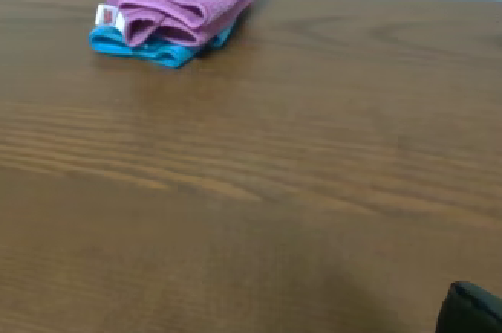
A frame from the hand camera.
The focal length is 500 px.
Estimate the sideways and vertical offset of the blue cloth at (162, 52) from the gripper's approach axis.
left 4.0 centimetres, down 6.6 centimetres
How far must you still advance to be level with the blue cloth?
about 37.7 centimetres
